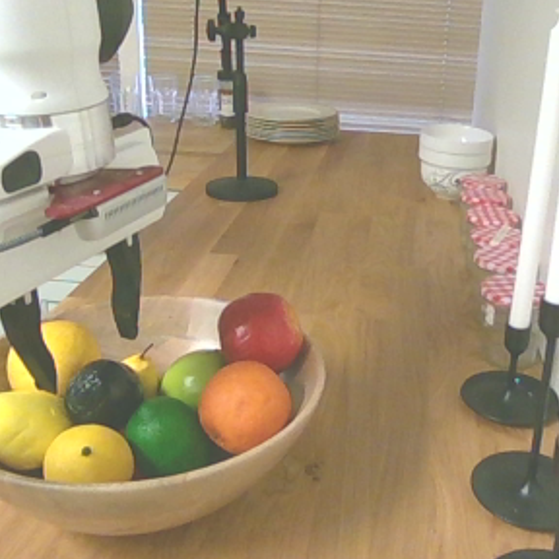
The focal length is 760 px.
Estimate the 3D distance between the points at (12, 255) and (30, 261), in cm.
1.6
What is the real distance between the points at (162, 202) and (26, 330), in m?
0.156
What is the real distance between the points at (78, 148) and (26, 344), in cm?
15.8
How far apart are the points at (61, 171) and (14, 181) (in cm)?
3.4
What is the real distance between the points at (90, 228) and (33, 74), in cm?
13.2
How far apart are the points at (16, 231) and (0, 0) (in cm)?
15.5
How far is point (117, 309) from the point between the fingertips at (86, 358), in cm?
4.8
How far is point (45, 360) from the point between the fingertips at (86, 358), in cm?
5.6
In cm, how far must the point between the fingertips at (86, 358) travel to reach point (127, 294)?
6.2
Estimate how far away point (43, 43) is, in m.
0.495
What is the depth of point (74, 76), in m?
0.519
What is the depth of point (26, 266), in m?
0.538
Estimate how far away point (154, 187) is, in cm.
64.4
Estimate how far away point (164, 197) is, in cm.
65.7
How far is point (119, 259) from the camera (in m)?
0.632
